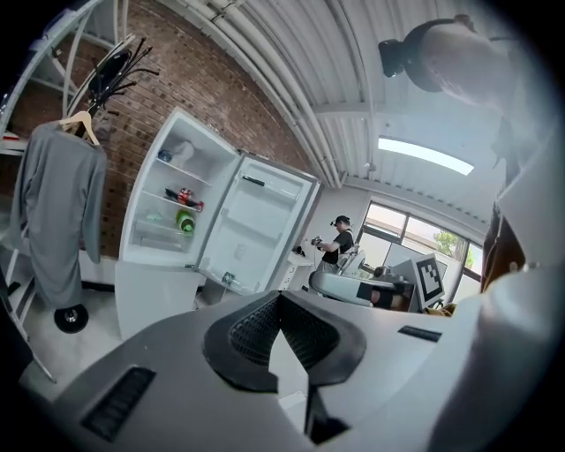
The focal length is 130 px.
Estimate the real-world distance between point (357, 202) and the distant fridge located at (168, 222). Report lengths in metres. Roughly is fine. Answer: My estimate is 3.33 metres.
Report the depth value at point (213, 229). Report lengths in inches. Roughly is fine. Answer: Roughly 29 inches.
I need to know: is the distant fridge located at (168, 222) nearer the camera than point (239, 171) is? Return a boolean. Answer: False
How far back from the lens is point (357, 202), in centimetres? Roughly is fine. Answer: Looks like 280 centimetres.
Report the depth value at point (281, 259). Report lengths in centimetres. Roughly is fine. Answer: Depth: 72 centimetres.
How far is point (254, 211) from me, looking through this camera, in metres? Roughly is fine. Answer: The camera is 0.72 metres from point (254, 211).
